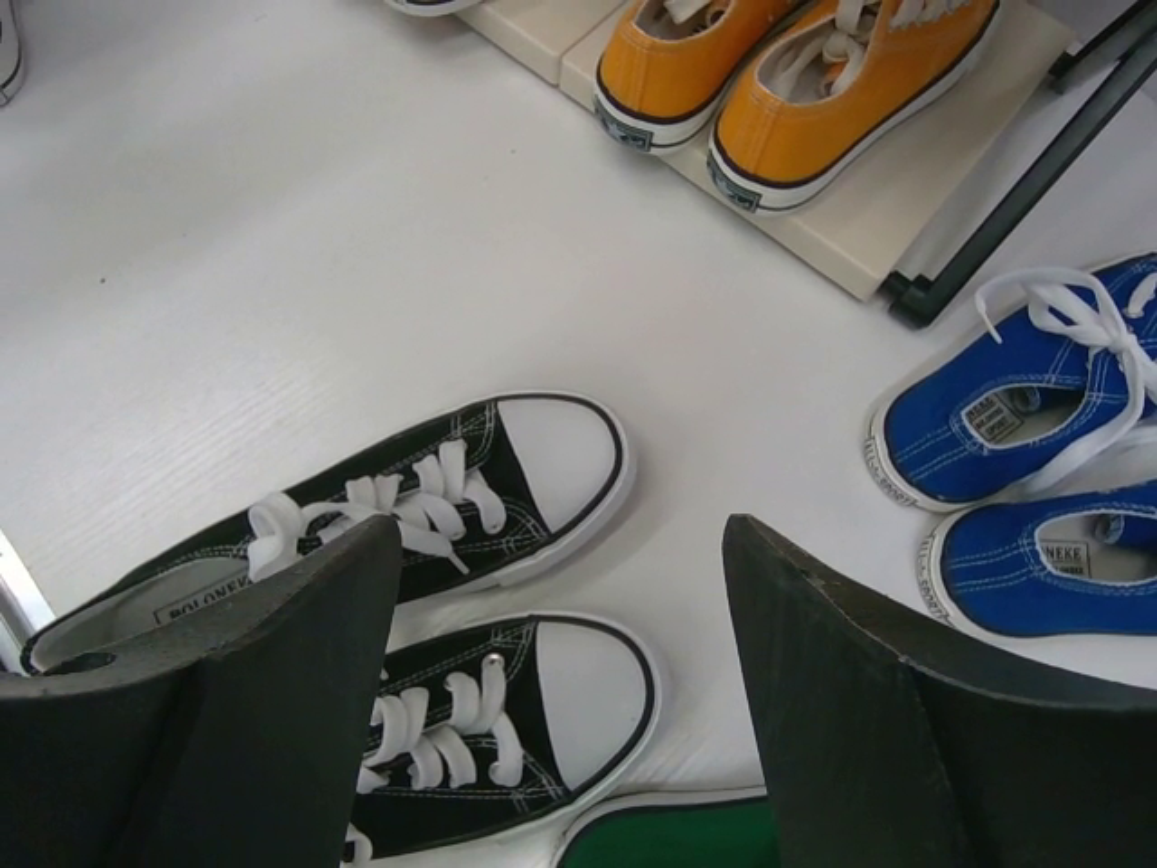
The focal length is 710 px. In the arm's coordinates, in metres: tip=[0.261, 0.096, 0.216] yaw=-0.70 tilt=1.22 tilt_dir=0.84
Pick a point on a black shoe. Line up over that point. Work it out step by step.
Black shoe: pixel (508, 722)
Going straight down, the gripper lands at: (536, 620)
Error right in the picture ~ -0.010 m
Error up in the picture ~ -0.041 m
Picture right, in the arm's axes = (cos(yaw), sin(yaw)) = (cos(-0.70), sin(-0.70)) = (0.765, -0.644)
Picture up, in the arm's axes = (-sin(yaw), cos(yaw)) = (0.644, 0.765)
Move = error right * picture right + error up * picture up = -0.010 * (0.765, -0.644) + (-0.041) * (0.644, 0.765) = (-0.034, -0.025) m
Goal = tip + move = (0.261, 0.096) + (-0.034, -0.025) = (0.227, 0.071) m
Distance to move = sqrt((-0.034)**2 + (-0.025)**2) = 0.042 m
Lined up already (within 0.02 m)? 0.042 >= 0.02, so no
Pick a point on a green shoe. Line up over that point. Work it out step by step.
Green shoe: pixel (648, 830)
Going straight down, the gripper lands at: (536, 620)
Error right in the picture ~ 0.046 m
Error up in the picture ~ -0.083 m
Picture right, in the arm's axes = (cos(yaw), sin(yaw)) = (cos(-0.70), sin(-0.70)) = (0.765, -0.644)
Picture up, in the arm's axes = (-sin(yaw), cos(yaw)) = (0.644, 0.765)
Move = error right * picture right + error up * picture up = 0.046 * (0.765, -0.644) + (-0.083) * (0.644, 0.765) = (-0.018, -0.093) m
Goal = tip + move = (0.261, 0.096) + (-0.018, -0.093) = (0.243, 0.003) m
Distance to move = sqrt((-0.018)**2 + (-0.093)**2) = 0.095 m
Lined up already (within 0.02 m)? 0.095 >= 0.02, so no
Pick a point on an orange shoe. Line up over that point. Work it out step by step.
Orange shoe: pixel (857, 64)
Going straight down, the gripper lands at: (536, 620)
Error right in the picture ~ 0.156 m
Error up in the picture ~ 0.267 m
Picture right, in the arm's axes = (cos(yaw), sin(yaw)) = (cos(-0.70), sin(-0.70)) = (0.765, -0.644)
Picture up, in the arm's axes = (-sin(yaw), cos(yaw)) = (0.644, 0.765)
Move = error right * picture right + error up * picture up = 0.156 * (0.765, -0.644) + 0.267 * (0.644, 0.765) = (0.291, 0.104) m
Goal = tip + move = (0.261, 0.096) + (0.291, 0.104) = (0.552, 0.200) m
Distance to move = sqrt(0.291**2 + 0.104**2) = 0.309 m
Lined up already (within 0.02 m)? 0.309 >= 0.02, so no
